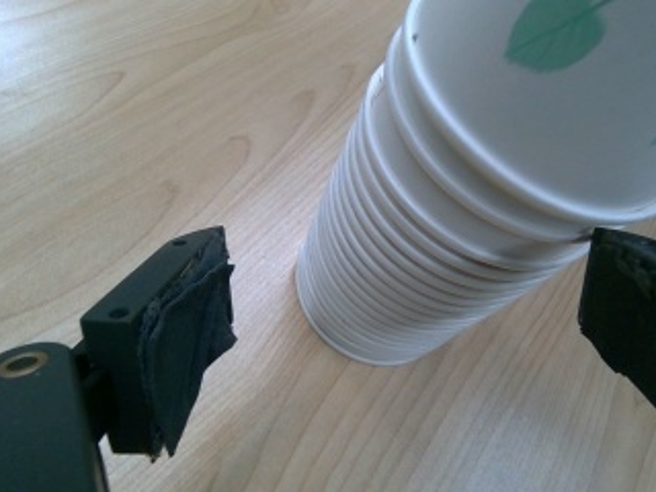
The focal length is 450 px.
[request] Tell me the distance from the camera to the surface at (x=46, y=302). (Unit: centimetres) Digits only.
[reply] 16.1
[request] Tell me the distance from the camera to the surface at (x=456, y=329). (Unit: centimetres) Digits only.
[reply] 14.0
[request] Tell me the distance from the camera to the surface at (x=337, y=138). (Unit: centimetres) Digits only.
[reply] 22.9
